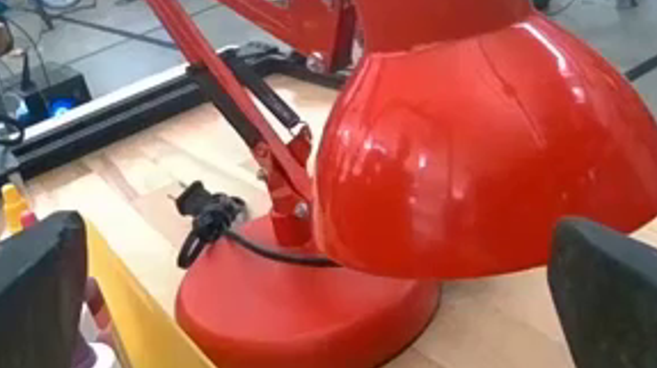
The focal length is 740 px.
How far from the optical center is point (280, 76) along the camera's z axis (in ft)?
2.798

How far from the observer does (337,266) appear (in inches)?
16.11

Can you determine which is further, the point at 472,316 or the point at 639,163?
the point at 472,316

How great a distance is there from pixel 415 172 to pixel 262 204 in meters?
0.355

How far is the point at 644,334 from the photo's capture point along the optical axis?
0.091 metres

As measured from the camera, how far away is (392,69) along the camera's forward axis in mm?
240

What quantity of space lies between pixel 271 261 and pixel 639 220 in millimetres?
244

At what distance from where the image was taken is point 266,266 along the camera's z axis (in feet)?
1.408

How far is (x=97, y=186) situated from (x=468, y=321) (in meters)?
0.414

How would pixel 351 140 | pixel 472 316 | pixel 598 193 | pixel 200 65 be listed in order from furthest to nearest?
pixel 200 65
pixel 472 316
pixel 351 140
pixel 598 193

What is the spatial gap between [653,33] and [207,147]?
264.3cm

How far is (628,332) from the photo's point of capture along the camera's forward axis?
93 mm

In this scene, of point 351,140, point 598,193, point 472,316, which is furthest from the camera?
point 472,316

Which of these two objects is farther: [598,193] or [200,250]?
[200,250]

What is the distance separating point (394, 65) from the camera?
0.240 metres

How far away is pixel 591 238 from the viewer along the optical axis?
0.102 meters

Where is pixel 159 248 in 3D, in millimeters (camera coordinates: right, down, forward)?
(-126, 47, 542)

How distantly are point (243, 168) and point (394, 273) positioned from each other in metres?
0.420

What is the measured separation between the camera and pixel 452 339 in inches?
15.05

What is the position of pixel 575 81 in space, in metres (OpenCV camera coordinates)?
(0.073, -0.031, 0.226)

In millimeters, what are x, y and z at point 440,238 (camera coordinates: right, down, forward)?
(32, 16, 221)

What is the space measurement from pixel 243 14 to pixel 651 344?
307 millimetres
